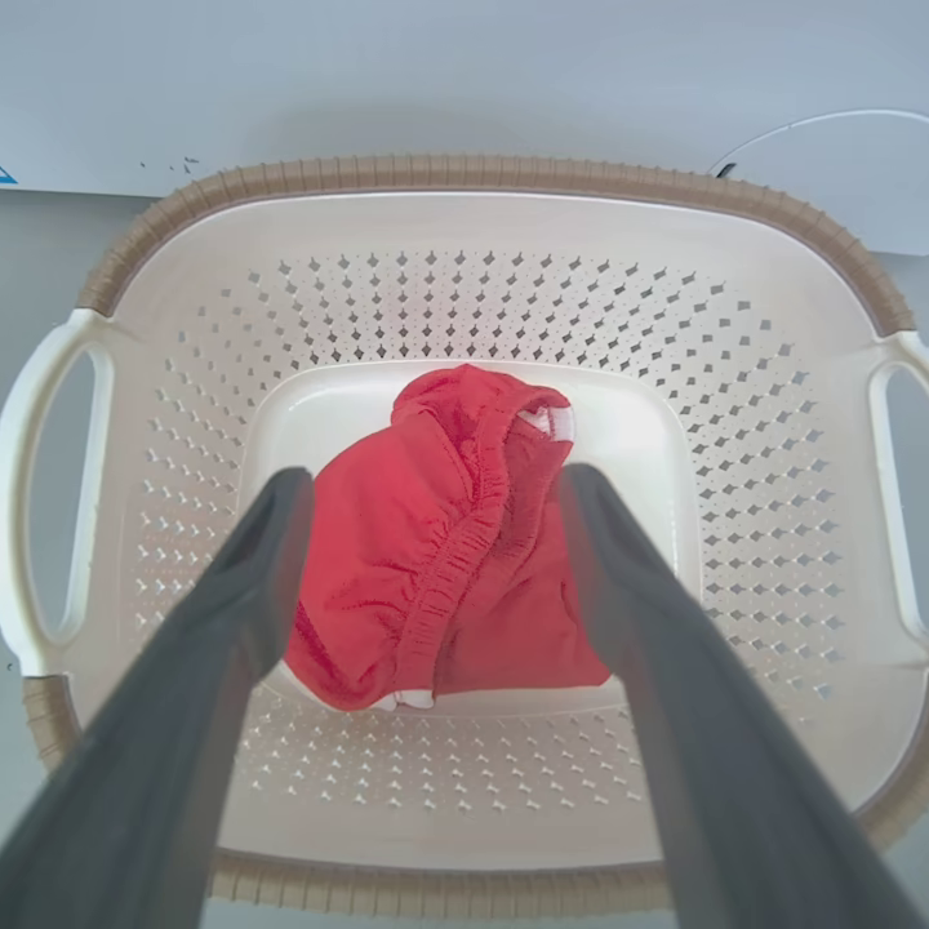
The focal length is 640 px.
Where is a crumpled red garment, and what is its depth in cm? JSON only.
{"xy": [434, 581], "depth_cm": 26.3}
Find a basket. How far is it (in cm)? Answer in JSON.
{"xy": [505, 174], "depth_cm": 23.9}
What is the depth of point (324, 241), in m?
0.263
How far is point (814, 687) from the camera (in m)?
0.238
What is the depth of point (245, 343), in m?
0.313
